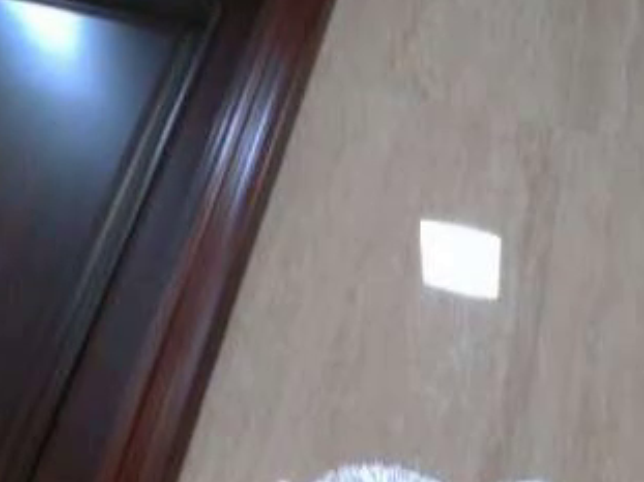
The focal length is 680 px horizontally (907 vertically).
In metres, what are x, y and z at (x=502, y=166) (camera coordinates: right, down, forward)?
(0.155, -0.048, 0.566)

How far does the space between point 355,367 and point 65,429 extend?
27.5cm

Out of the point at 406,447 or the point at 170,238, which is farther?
the point at 170,238

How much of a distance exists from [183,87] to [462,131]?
1.138 feet

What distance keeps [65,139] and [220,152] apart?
26.5 centimetres

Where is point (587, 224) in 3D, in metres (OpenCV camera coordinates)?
(0.216, -0.012, 0.526)

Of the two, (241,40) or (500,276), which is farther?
(241,40)

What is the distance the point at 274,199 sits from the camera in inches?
23.03

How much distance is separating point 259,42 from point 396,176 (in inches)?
6.98

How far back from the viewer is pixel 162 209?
718 mm

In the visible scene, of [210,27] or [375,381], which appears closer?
[375,381]

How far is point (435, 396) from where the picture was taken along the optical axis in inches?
18.95

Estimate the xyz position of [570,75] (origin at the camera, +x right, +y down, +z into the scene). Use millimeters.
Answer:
(227, -114, 601)

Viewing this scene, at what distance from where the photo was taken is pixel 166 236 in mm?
697

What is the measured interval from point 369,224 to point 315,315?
0.076 metres

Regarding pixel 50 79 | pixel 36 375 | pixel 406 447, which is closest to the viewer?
pixel 406 447

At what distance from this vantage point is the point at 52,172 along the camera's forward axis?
764 mm

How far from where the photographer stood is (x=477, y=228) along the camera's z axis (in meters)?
0.542

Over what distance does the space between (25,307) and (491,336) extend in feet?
1.465

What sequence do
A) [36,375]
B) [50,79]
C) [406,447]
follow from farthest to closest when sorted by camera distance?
1. [50,79]
2. [36,375]
3. [406,447]

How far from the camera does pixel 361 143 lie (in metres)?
0.601

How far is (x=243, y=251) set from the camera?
1.825ft

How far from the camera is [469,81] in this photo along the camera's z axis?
0.615m
